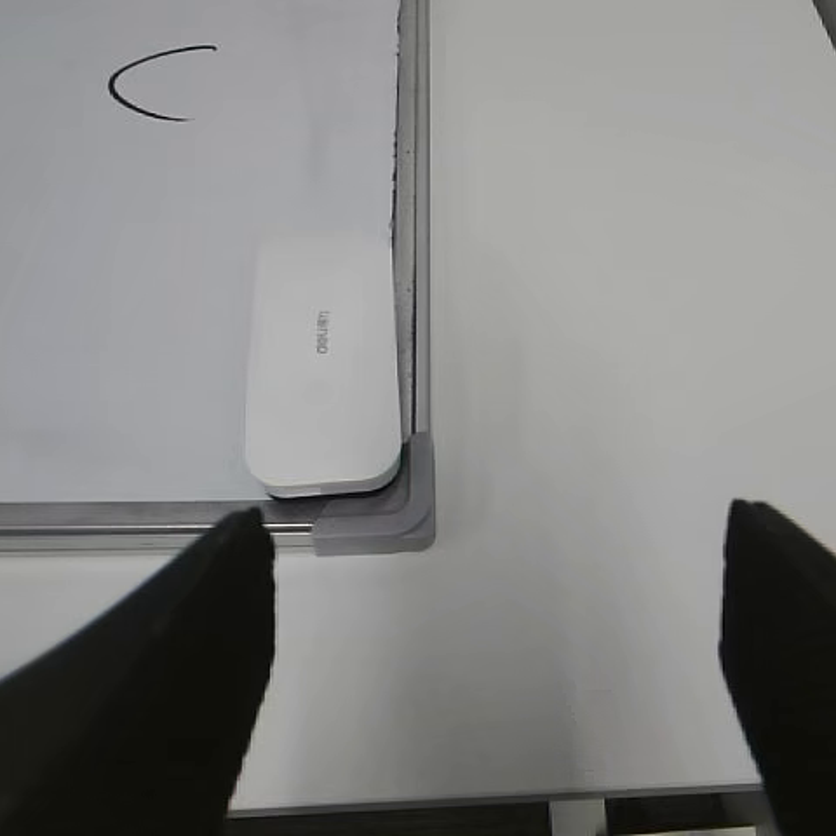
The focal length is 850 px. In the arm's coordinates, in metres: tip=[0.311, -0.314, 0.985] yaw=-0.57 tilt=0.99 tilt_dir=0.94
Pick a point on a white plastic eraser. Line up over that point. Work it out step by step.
White plastic eraser: at (321, 384)
Where the gripper would land: (436, 780)
Offset right in the image ≈ -0.052 m
Offset up in the image ≈ 0.150 m
Image right, in the arm's axes = (cos(yaw), sin(yaw)) = (cos(-0.57), sin(-0.57)) = (0.842, -0.540)
Image up, in the arm's axes = (-sin(yaw), cos(yaw)) = (0.540, 0.842)
Move = offset right × image right + offset up × image up = -0.052 × (0.842, -0.540) + 0.150 × (0.540, 0.842) = (0.037, 0.154) m
Goal = tip + move = (0.311, -0.314) + (0.037, 0.154) = (0.348, -0.160) m
Length of the move = √(0.037² + 0.154²) = 0.158 m
Lined up before the move (within 0.02 m)? 0.158 ≥ 0.02, so no
